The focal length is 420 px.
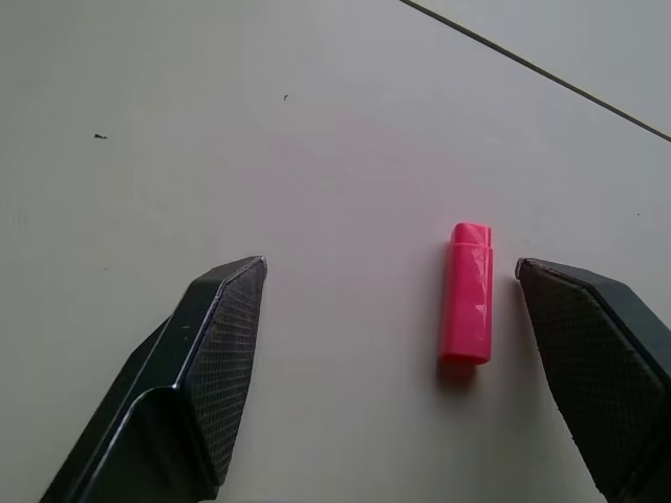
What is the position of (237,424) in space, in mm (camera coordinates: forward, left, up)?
(77, 17, -32)

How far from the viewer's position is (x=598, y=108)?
143 mm

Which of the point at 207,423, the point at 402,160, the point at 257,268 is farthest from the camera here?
the point at 402,160

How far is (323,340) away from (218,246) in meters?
0.036

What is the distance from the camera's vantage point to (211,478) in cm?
6.6

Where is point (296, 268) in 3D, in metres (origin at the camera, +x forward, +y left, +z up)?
(0.105, 0.009, -0.004)

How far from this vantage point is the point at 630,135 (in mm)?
139

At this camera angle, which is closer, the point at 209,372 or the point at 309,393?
the point at 209,372

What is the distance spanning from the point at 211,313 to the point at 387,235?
5.7 centimetres

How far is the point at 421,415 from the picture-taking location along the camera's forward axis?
0.091 metres

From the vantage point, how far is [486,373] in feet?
0.314

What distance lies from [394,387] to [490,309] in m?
0.028

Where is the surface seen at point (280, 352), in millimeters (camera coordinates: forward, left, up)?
(95, 12, -23)

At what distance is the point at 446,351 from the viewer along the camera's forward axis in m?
0.093

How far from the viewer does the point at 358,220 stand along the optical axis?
0.112 m

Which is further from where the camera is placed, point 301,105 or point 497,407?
point 301,105

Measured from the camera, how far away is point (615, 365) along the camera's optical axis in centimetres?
6.3

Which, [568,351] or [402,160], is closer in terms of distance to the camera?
[568,351]

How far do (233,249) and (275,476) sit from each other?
0.053 meters

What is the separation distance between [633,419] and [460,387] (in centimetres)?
3.8

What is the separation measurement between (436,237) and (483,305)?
2.4cm

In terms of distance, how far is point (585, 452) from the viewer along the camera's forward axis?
0.234 ft

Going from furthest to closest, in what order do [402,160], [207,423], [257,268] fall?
[402,160]
[257,268]
[207,423]
